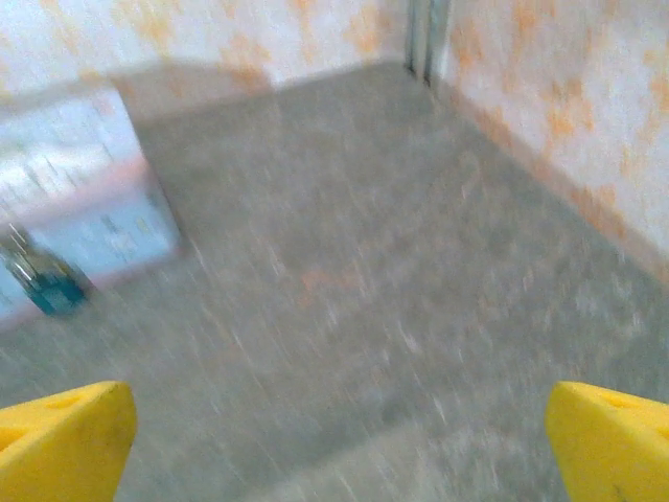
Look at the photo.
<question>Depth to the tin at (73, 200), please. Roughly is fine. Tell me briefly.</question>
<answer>Roughly 238 mm.</answer>
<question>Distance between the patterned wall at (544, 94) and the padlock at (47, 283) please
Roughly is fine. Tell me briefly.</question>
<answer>Looks like 412 mm.</answer>
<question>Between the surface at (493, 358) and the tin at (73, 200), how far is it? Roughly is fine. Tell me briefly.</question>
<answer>Somewhere around 263 mm.</answer>
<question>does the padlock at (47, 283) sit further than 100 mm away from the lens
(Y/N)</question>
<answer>Y.</answer>
